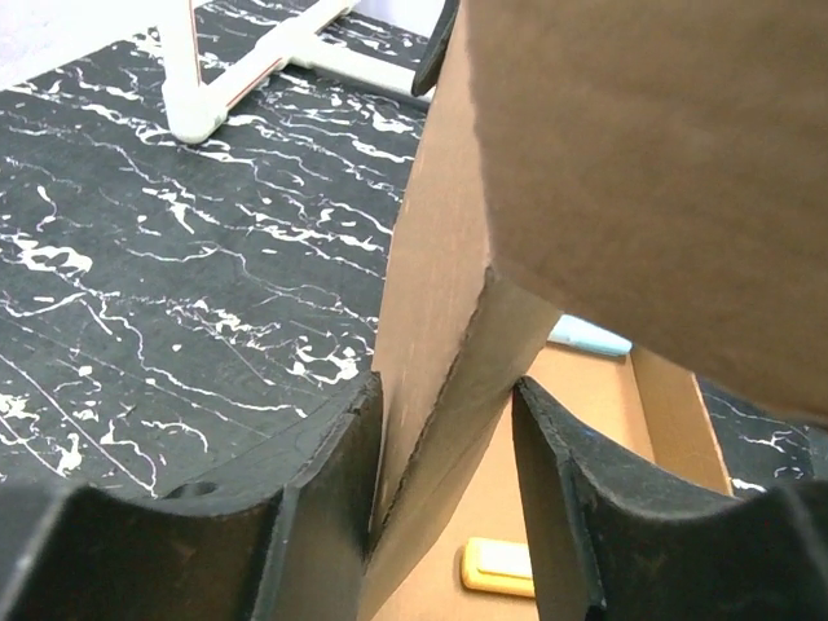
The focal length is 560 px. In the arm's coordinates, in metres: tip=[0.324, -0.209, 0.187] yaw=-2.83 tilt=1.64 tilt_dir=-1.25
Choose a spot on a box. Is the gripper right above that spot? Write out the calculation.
Box: pixel (630, 395)
Spot straight below the gripper: (378, 591)
Offset right in the image ≈ 0.161 m
Offset up in the image ≈ 0.136 m
Image right, in the arm's axes = (cos(yaw), sin(yaw)) = (cos(-2.83), sin(-2.83)) = (-0.952, -0.307)
Image up, in the arm's axes = (-sin(yaw), cos(yaw)) = (0.307, -0.952)
Move = offset right × image right + offset up × image up = 0.161 × (-0.952, -0.307) + 0.136 × (0.307, -0.952) = (-0.112, -0.179) m
Goal = tip + move = (0.324, -0.209) + (-0.112, -0.179) = (0.212, -0.388) m
Length of the move = √((-0.112)² + (-0.179)²) = 0.211 m
Lined up (within 0.02 m)? 0.211 ≥ 0.02, so no
